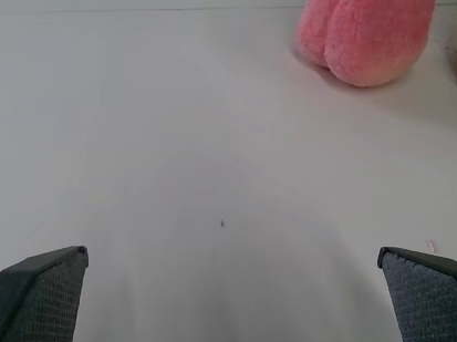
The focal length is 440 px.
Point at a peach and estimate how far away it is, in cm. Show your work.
Location: (367, 20)
Edge pixels: (298, 26), (429, 26)
Span in pixels = 429 - 298 = 131 px
Real span ~ 6.4 cm
Depth = focal length * real span / span in pixels = 440 * 6.4 / 131 = 21.5 cm
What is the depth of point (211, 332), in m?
0.128
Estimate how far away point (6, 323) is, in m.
0.066
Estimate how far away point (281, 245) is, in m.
0.151
